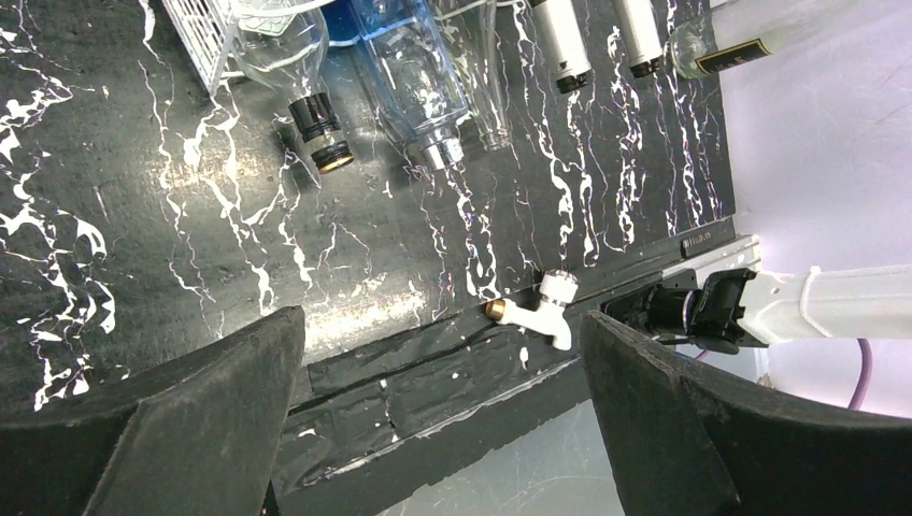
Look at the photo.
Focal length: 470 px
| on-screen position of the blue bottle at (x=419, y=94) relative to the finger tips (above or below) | above |
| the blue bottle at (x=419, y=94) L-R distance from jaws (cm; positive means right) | -2 |
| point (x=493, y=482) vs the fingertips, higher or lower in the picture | lower |
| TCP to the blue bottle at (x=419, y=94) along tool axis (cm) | 25 |
